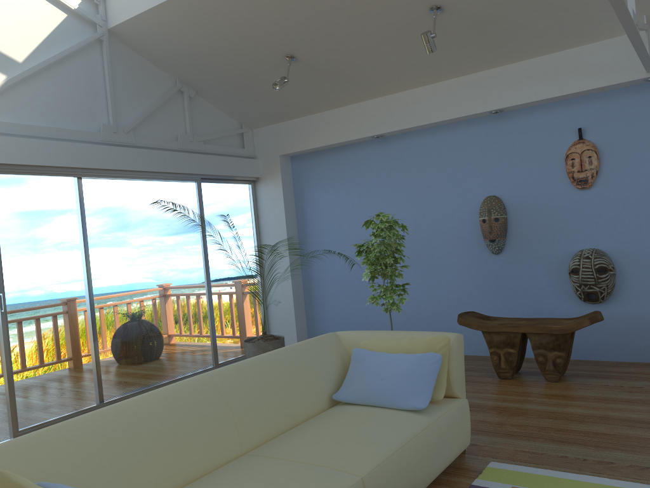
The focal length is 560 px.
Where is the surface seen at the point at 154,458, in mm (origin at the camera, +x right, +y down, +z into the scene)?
(-641, 806, 2117)

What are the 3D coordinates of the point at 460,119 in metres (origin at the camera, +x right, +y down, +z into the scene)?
(1.24, -1.14, 5.15)

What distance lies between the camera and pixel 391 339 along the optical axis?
3118mm

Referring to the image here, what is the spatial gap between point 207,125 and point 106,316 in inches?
89.9

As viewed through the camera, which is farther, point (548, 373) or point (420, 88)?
point (420, 88)

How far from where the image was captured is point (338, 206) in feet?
20.0

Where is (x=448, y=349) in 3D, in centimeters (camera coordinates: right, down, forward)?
(64, 55, 292)

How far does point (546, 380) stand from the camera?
426 centimetres

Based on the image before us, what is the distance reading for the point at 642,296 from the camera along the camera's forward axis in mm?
4489

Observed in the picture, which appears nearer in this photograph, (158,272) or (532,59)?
(532,59)

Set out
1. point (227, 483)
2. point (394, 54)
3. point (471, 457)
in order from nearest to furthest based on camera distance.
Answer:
point (227, 483) < point (471, 457) < point (394, 54)

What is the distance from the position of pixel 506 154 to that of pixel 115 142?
3464 mm

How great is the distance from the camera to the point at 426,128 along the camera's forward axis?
5.45m

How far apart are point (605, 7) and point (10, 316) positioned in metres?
4.86

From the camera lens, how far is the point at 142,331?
16.6 ft

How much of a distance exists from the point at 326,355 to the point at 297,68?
3.03 meters

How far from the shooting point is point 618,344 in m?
4.61

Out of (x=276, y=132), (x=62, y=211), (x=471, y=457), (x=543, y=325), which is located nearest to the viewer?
(x=471, y=457)

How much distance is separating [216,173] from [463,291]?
109 inches

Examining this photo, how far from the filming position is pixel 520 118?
16.2ft

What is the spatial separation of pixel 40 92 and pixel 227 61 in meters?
1.62

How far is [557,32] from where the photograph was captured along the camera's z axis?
4.33 m

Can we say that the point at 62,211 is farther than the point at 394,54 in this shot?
No
